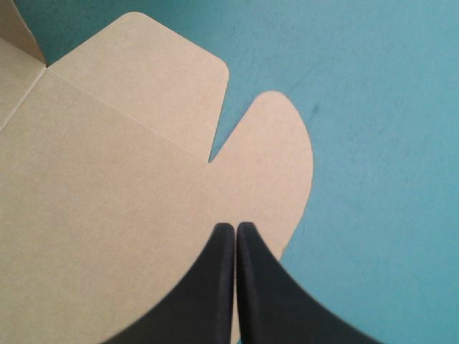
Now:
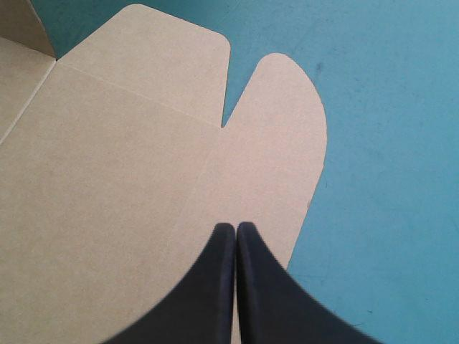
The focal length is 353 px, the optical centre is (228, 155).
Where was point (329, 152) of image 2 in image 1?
[311, 200]
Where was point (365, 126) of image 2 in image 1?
[350, 177]
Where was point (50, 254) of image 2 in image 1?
[30, 271]
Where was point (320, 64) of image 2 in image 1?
[318, 106]
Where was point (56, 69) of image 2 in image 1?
[45, 77]
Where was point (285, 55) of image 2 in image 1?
[283, 94]
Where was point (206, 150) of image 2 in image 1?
[191, 184]
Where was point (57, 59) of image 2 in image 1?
[47, 66]
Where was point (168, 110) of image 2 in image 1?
[158, 136]
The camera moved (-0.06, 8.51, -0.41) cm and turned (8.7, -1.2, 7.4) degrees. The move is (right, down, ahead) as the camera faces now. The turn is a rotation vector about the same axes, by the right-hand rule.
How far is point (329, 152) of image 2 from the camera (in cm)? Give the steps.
In image 1: (311, 200)
Lens distortion: small
Corrected for the turn = (311, 200) rotated by (-8.7, 1.2, -7.4) degrees = (330, 244)
Disparity in y = 244 - 152 = 92 px
Pixels from centre = 244 - 155 = 89 px
Depth = (focal length * move down - pixels from centre * move ahead) / disparity = (353 * 8.51 - 89 * (-0.41)) / 92 = (3004.03 - (-36.49)) / 92 = 3040.52 / 92 = 33.0 cm
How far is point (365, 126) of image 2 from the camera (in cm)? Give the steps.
In image 1: (350, 177)
Lens distortion: small
Corrected for the turn = (350, 177) rotated by (-8.7, 1.2, -7.4) degrees = (366, 215)
Disparity in y = 215 - 126 = 89 px
Pixels from centre = 215 - 155 = 60 px
Depth = (focal length * move down - pixels from centre * move ahead) / disparity = (353 * 8.51 - 60 * (-0.41)) / 89 = (3004.03 - (-24.6)) / 89 = 3028.63 / 89 = 34.0 cm
